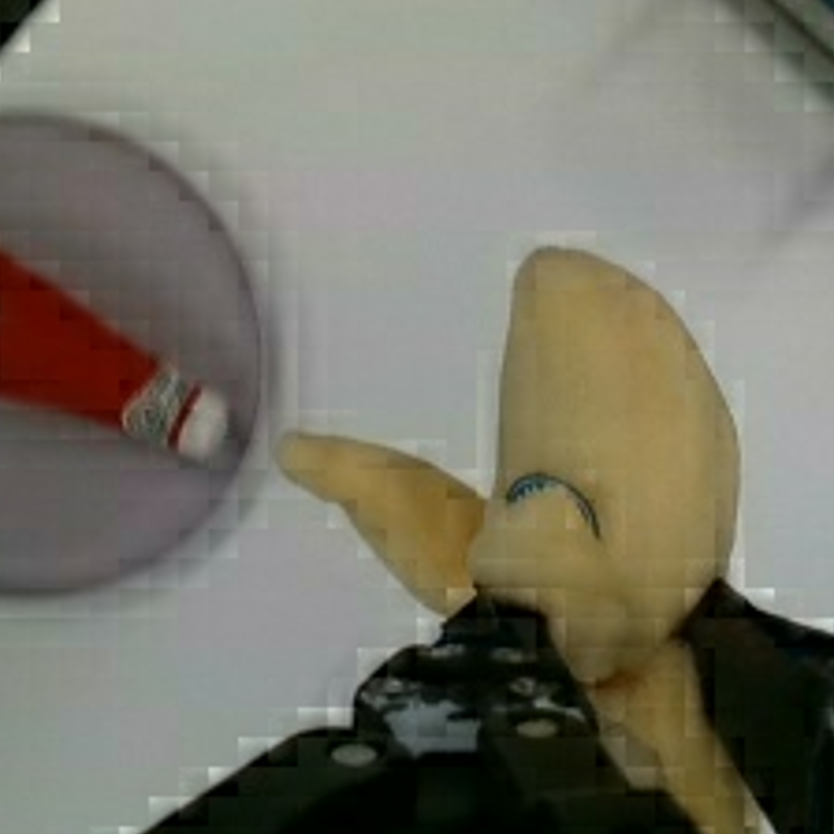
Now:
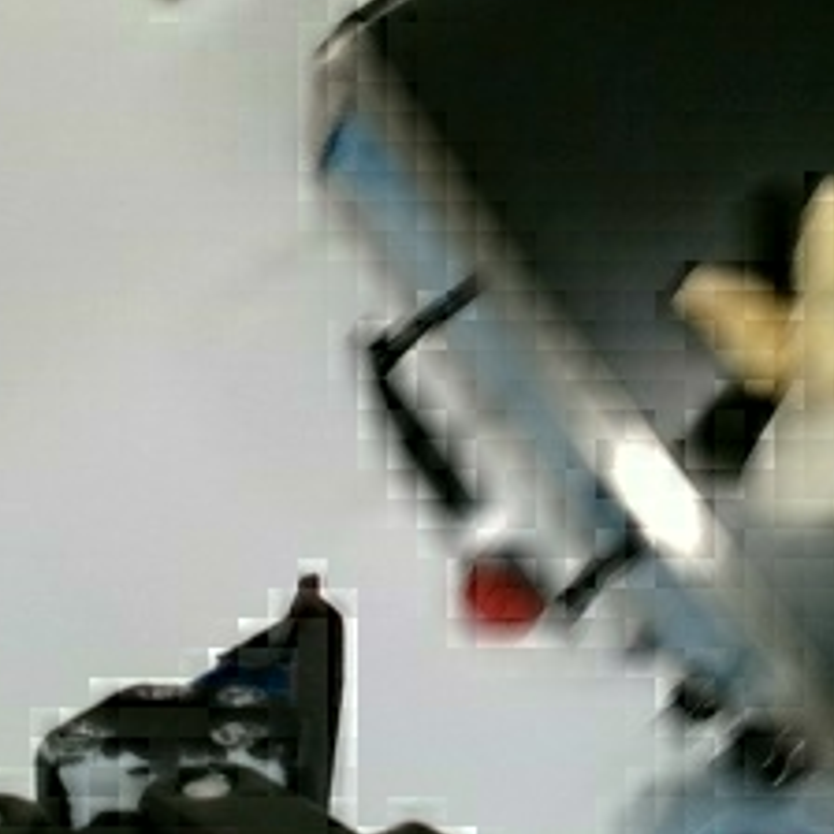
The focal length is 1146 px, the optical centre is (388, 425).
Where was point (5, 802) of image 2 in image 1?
on the gripper
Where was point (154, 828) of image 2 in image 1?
on the gripper
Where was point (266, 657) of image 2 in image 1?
on the gripper
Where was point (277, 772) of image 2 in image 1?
on the gripper
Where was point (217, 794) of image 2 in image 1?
on the gripper
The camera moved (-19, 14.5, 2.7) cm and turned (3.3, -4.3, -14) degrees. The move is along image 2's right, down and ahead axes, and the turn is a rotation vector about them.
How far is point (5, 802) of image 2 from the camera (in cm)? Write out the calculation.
In image 1: it moves with the camera, so can't triangulate
Depth by eye ≈ 9.7 cm
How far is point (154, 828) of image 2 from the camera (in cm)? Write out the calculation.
In image 1: it moves with the camera, so can't triangulate
Depth by eye ≈ 10.0 cm
